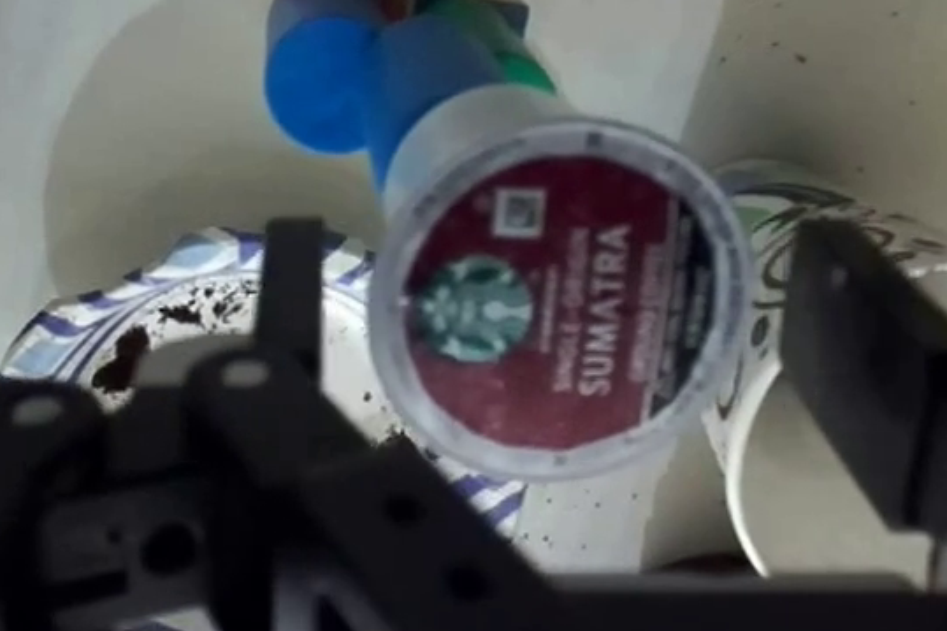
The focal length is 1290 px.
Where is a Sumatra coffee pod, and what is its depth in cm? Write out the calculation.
Position in the image: (561, 264)
Edge pixels: (382, 266), (744, 307)
Apparent size = sqrt((744 - 382)^2 + (307 - 266)^2) = 364 px
Actual size: about 4.9 cm
Distance = focal length * actual size / apparent size = 1290 * 4.9 / 364 = 17.4 cm
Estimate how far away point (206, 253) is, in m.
0.326
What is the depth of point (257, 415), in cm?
11.5
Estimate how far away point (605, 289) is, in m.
0.173
